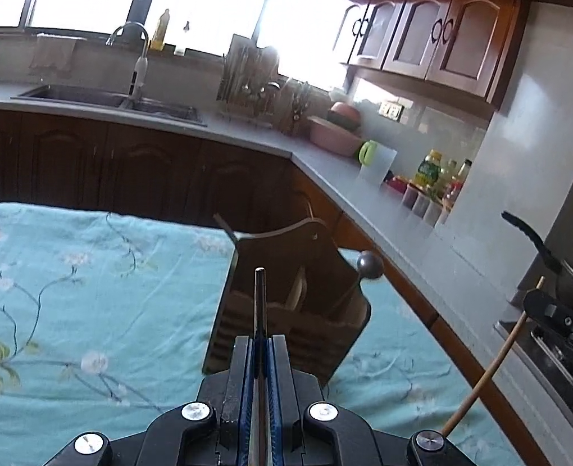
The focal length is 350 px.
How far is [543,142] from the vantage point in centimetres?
73.0

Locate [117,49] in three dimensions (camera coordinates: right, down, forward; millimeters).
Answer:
(-794, -916, 1377)

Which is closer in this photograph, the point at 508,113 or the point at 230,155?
the point at 508,113

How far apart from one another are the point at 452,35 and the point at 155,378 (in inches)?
50.85

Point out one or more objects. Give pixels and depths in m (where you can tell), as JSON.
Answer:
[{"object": "thin metal utensil", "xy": [259, 293]}, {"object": "sink", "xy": [116, 102]}, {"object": "round-ended spoon", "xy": [370, 265], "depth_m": 0.385}, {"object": "brown utensil holder", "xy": [301, 321], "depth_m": 0.328}, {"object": "blue floral cloth", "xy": [48, 338], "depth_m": 0.301}]

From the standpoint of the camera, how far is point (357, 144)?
5.616 feet

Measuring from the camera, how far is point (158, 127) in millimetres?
1150

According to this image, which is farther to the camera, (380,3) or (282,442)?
(380,3)

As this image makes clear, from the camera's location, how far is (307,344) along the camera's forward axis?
13.46 inches

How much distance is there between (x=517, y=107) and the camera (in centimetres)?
80.8

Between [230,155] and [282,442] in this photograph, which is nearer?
[282,442]

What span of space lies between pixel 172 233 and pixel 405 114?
4.595 ft

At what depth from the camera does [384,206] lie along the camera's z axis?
1109 millimetres

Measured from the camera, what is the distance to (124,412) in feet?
0.89

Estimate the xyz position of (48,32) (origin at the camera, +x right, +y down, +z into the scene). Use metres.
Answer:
(-1.221, -1.105, 1.287)

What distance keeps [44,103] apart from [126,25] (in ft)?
1.95

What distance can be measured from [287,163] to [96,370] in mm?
1178

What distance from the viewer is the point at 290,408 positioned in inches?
2.93
